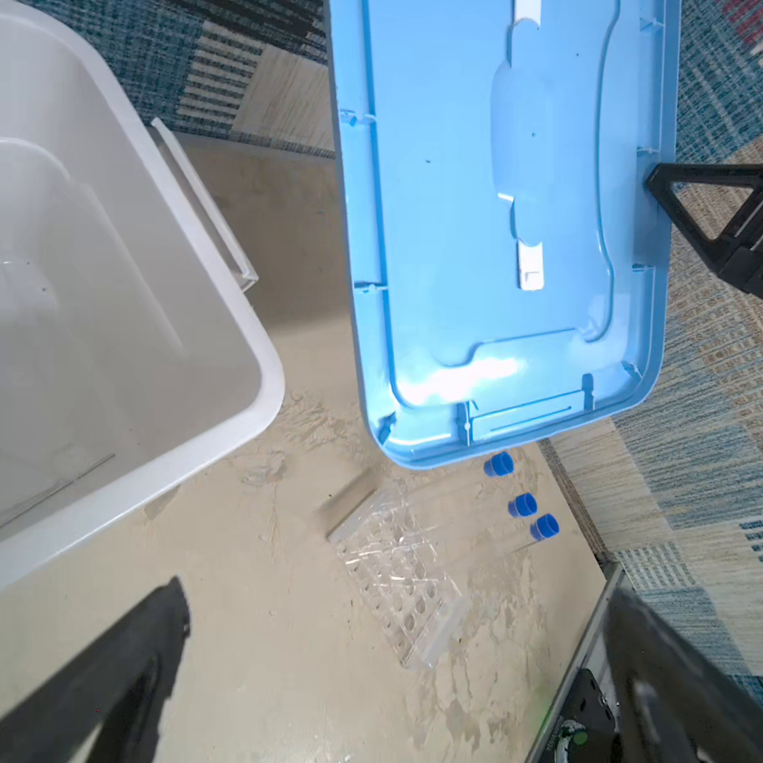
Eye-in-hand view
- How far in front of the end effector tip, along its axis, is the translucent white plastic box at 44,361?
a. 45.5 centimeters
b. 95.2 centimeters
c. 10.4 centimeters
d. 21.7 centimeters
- d. 21.7 centimeters
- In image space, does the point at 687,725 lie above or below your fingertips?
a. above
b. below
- b. below
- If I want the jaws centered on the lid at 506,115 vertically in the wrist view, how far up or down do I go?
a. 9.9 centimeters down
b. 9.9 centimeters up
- b. 9.9 centimeters up
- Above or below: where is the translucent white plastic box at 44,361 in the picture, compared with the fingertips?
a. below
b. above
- b. above
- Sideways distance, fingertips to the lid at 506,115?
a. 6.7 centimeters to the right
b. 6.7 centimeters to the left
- a. 6.7 centimeters to the right
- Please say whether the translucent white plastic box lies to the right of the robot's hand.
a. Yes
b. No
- b. No
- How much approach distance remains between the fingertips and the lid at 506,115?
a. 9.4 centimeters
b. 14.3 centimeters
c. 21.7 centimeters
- c. 21.7 centimeters
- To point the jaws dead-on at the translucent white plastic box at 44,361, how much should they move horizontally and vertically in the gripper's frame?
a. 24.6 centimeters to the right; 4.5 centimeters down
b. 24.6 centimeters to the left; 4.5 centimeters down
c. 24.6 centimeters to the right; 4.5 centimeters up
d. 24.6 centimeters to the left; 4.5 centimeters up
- b. 24.6 centimeters to the left; 4.5 centimeters down
